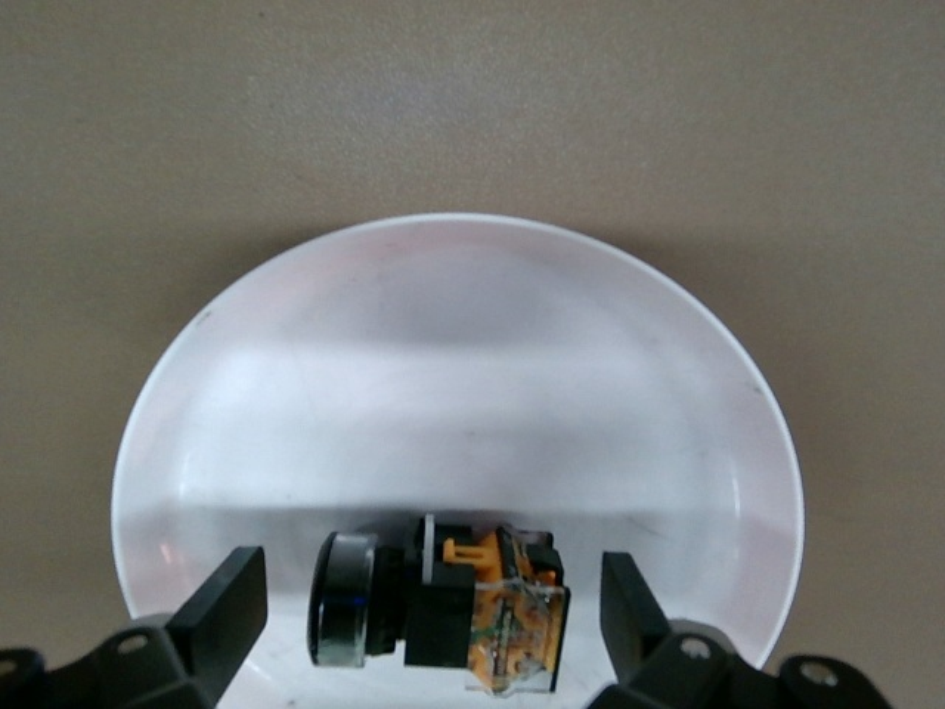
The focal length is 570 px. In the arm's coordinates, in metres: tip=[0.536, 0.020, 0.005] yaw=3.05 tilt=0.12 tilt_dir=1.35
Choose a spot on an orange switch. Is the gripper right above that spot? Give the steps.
Orange switch: pixel (445, 612)
Where the gripper would land: (438, 564)
Gap right in the picture ≈ 0.002 m
Gap up in the picture ≈ -0.002 m
Picture right, in the arm's axes = (cos(yaw), sin(yaw)) = (cos(3.05), sin(3.05)) = (-0.996, 0.091)
Picture up, in the arm's axes = (-sin(yaw), cos(yaw)) = (-0.091, -0.996)
Move = gap right × picture right + gap up × picture up = 0.002 × (-0.996, 0.091) + (-0.002) × (-0.091, -0.996) = (-0.002, 0.002) m
New position = tip + move = (0.536, 0.020) + (-0.002, 0.002) = (0.534, 0.022) m
Length of the move = √((-0.002)² + 0.002²) = 0.003 m
Lined up (within 0.02 m)? 0.003 < 0.02, so yes
